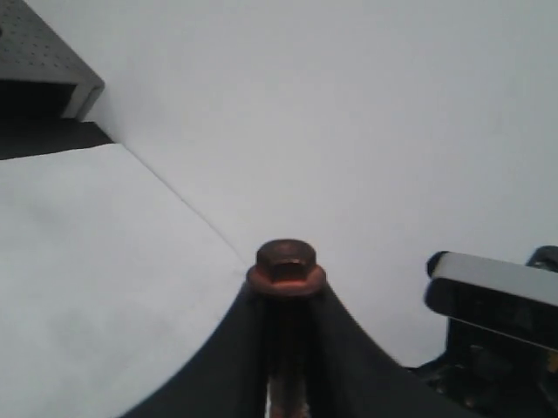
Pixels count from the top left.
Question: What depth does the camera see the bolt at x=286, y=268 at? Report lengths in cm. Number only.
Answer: 10.2

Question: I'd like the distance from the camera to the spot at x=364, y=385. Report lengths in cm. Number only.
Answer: 6.8

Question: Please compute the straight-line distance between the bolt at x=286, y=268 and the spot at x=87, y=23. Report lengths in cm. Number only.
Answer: 76.6

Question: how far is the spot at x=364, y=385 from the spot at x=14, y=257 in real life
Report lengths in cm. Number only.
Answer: 47.8

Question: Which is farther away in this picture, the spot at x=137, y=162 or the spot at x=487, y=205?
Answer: spot at x=137, y=162

